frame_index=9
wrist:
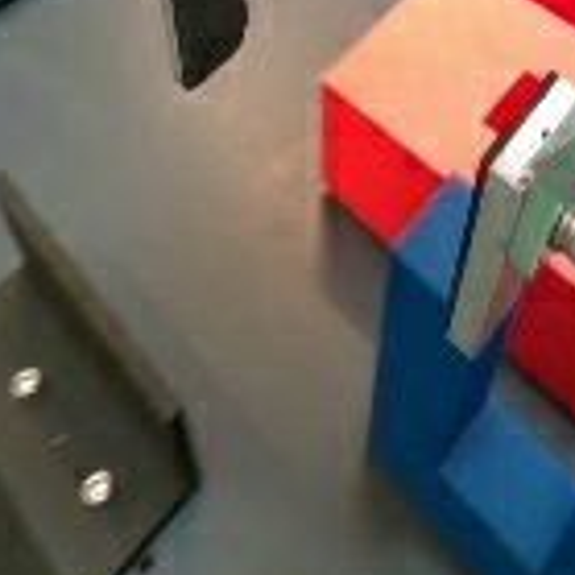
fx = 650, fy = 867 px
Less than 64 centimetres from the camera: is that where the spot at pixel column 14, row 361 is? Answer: yep
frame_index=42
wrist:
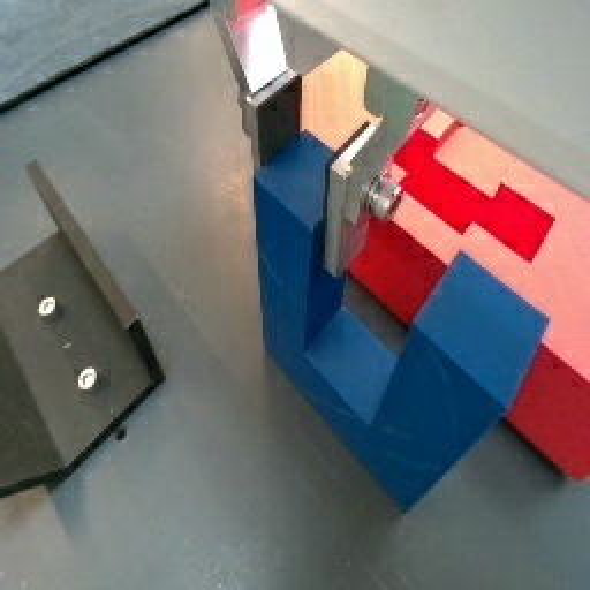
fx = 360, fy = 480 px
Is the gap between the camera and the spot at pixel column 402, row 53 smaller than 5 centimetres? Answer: nope
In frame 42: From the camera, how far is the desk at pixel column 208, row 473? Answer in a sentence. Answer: Seen from the camera, the desk at pixel column 208, row 473 lies at a depth of 18.4 centimetres.
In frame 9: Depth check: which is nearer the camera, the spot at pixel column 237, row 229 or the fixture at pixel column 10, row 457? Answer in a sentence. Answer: Of the spot at pixel column 237, row 229 and the fixture at pixel column 10, row 457, the camera is closer to the fixture at pixel column 10, row 457.
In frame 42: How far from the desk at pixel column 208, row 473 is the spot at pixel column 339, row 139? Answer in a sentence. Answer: The distance of the spot at pixel column 339, row 139 from the desk at pixel column 208, row 473 is about 15.8 centimetres.
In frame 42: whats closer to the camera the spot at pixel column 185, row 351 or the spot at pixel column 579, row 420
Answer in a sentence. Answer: In the depth comparison of the spot at pixel column 185, row 351 and the spot at pixel column 579, row 420, the closer one is the spot at pixel column 579, row 420.
